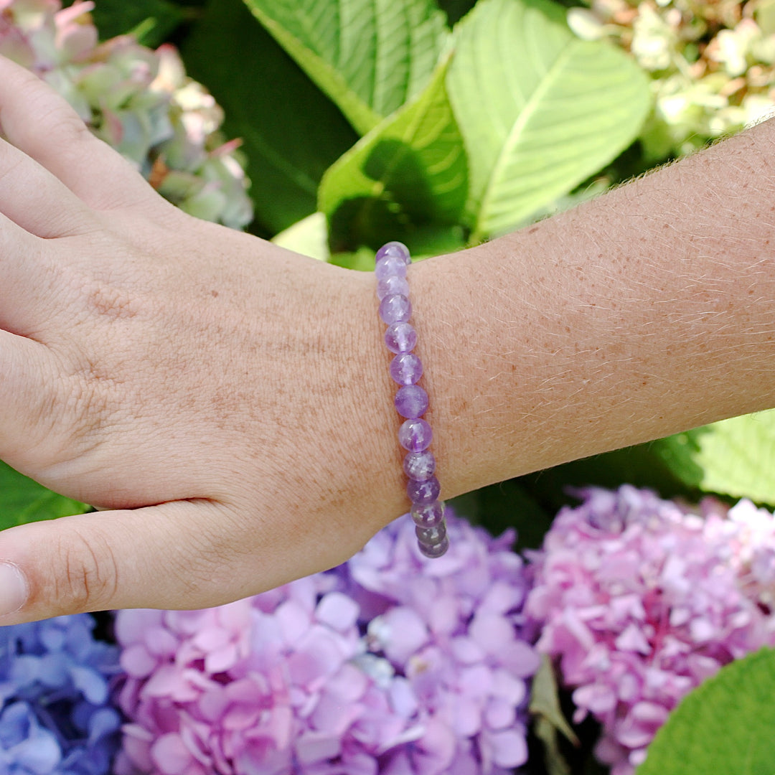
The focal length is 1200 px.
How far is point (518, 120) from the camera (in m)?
0.357
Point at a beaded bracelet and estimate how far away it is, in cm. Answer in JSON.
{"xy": [409, 400], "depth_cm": 25.1}
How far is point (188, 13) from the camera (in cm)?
38.1
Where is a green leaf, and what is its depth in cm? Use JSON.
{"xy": [398, 175], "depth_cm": 33.4}
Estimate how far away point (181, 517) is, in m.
0.245
